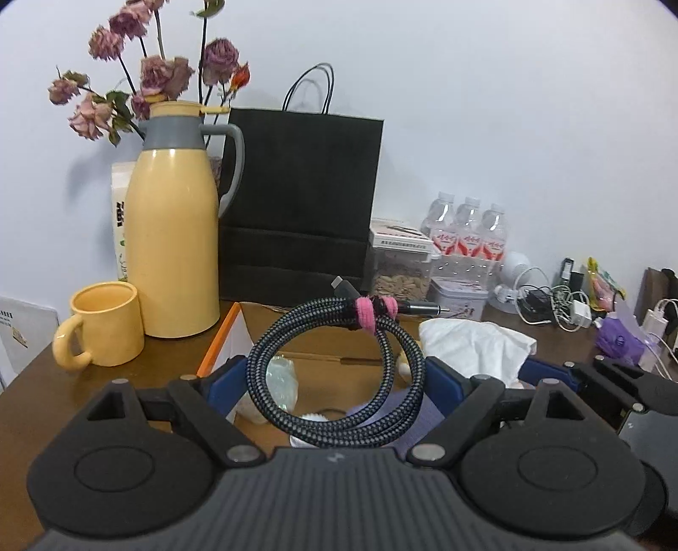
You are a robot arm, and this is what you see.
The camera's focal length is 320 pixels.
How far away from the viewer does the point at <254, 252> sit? Approx. 0.511 metres
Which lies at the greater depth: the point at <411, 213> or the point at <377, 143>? The point at <411, 213>
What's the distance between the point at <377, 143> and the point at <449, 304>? Approx. 0.303 metres
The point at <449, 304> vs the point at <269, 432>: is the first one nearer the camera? No
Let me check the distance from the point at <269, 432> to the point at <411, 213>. Approx. 0.498 metres
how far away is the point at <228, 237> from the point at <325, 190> Approx. 0.177 metres
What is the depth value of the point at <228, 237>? Approx. 0.500 metres
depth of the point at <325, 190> Approx. 0.486 metres
